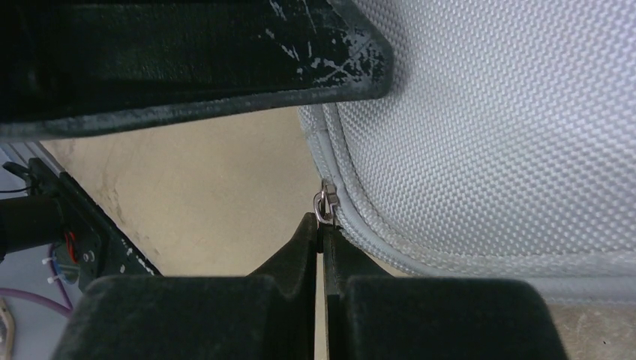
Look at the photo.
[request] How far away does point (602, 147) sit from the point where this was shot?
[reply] Point (602, 147) appears at a camera distance of 84 millimetres.
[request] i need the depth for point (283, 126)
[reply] The camera is separated from point (283, 126) by 217 millimetres.
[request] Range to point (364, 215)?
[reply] From the lens, point (364, 215) is about 116 millimetres away.
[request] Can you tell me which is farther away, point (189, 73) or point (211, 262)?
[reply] Of point (189, 73) and point (211, 262), the one farther from the camera is point (211, 262).
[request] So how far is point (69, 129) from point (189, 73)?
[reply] The straight-line distance between point (69, 129) and point (189, 73) is 26 millimetres.
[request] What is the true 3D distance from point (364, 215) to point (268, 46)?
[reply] Measured in 3D, the distance from point (364, 215) to point (268, 46) is 64 millimetres.
